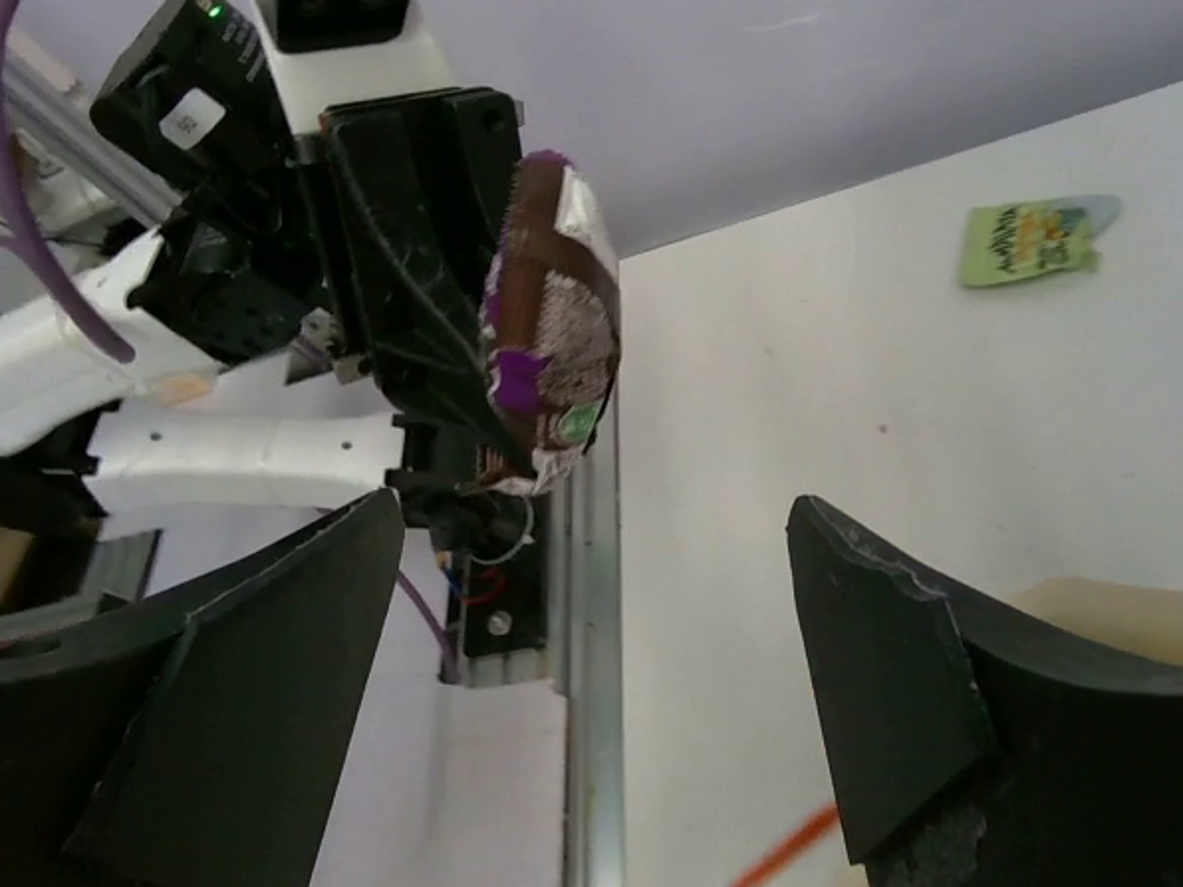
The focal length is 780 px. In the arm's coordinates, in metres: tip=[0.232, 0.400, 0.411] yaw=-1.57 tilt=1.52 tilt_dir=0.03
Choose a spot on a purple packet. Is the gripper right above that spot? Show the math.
Purple packet: at (550, 314)
Going straight down, the gripper lands at: (863, 820)
Error right in the image ≈ -0.014 m
Error up in the image ≈ 0.056 m
Image right, in the arm's axes = (cos(yaw), sin(yaw)) = (cos(-1.57), sin(-1.57)) = (0.001, -1.000)
Image up, in the arm's axes = (-sin(yaw), cos(yaw)) = (1.000, 0.001)
Move = error right * image right + error up * image up = -0.014 * (0.001, -1.000) + 0.056 * (1.000, 0.001) = (0.056, 0.014) m
Target = tip + move = (0.232, 0.400) + (0.056, 0.014) = (0.288, 0.414) m
Length of the move = sqrt(0.056^2 + 0.014^2) = 0.058 m
Lined up (within 0.02 m)? 0.058 >= 0.02, so no
